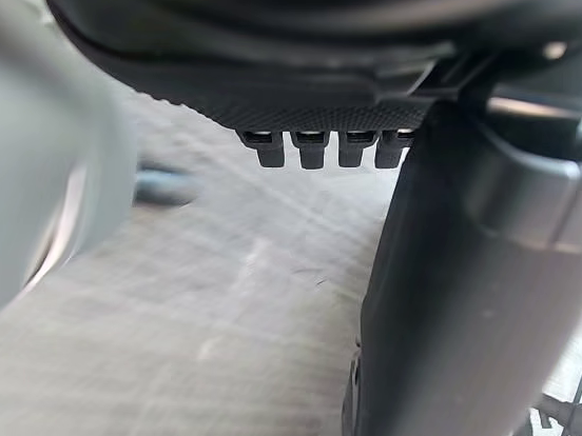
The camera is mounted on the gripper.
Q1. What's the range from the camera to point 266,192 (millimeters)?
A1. ~744 mm

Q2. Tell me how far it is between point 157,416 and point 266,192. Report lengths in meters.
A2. ~0.533 m

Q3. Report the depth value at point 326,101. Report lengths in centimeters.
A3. ~6.1 cm

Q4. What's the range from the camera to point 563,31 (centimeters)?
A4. ~3.9 cm

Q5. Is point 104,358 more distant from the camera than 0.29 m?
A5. yes

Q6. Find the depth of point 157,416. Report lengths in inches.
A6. ~26.9 in

